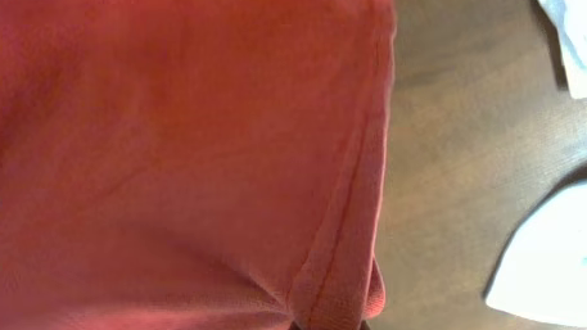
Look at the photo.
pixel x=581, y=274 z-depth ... 12.8 in
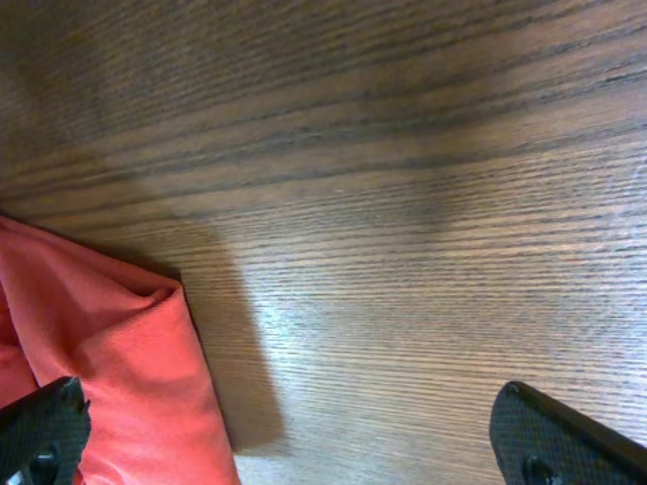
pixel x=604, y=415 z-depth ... 5.4 in
